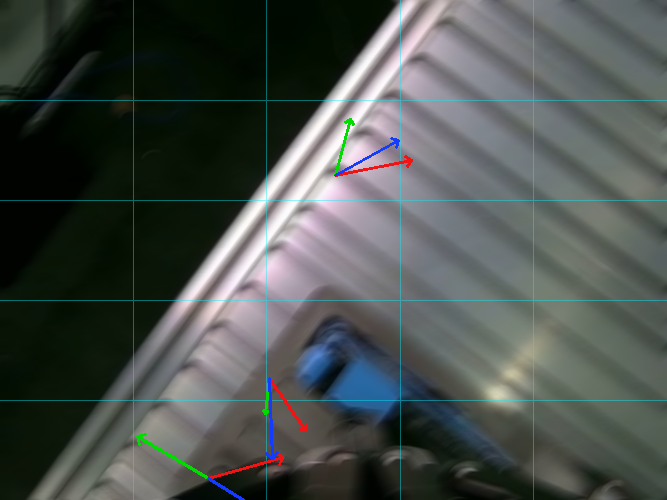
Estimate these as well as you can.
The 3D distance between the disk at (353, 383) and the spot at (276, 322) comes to 0.167 m.
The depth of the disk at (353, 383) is 0.178 m.
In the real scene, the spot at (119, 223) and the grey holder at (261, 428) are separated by 1.017 m, point to point.
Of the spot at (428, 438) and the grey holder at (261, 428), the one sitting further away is the grey holder at (261, 428).
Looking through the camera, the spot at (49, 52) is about 0.955 m away.
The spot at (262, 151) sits 1.149 m from the camera.
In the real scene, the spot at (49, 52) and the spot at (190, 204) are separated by 0.468 m, point to point.
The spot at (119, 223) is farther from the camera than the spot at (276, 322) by 0.810 m.
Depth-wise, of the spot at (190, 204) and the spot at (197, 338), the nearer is the spot at (197, 338).
